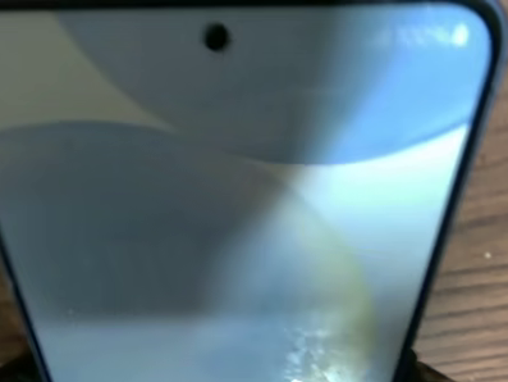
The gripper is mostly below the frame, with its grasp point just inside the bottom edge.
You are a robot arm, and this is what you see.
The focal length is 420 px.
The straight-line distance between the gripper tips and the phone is 2 in.
